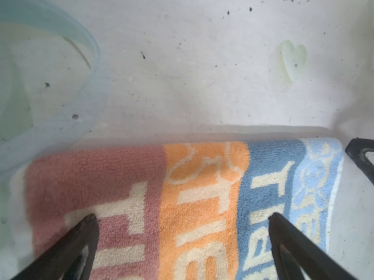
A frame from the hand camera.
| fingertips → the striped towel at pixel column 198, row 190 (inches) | 1.2 |
